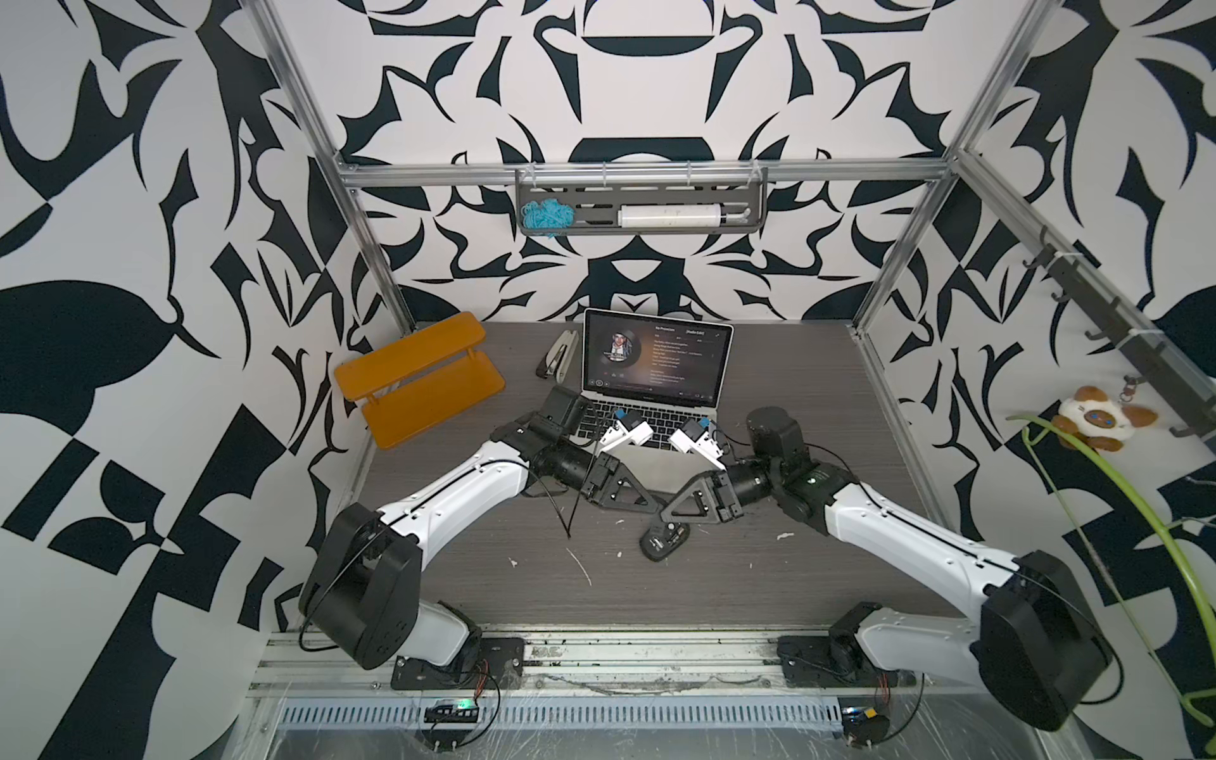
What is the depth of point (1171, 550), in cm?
53.8
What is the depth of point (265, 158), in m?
0.76
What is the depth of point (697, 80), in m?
0.83
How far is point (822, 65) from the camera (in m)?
0.81
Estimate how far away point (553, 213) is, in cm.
92.0
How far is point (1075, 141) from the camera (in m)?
0.70
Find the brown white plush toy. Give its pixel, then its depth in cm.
(1098, 420), 61.3 cm
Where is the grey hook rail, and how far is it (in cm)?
(1161, 376), 55.7 cm
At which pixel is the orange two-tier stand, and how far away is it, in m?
(410, 381), 1.091 m
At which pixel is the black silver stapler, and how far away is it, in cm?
(558, 362), 110.3 cm
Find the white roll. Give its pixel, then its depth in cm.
(672, 215), 90.8 cm
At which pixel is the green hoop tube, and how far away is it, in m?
(1185, 702), 0.540 m
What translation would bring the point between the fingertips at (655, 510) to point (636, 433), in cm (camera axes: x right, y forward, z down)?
-2.4, 2.7, -10.4
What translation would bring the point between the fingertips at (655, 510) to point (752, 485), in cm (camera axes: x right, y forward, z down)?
13.2, -1.5, -3.8
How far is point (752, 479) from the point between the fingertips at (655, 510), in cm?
14.1
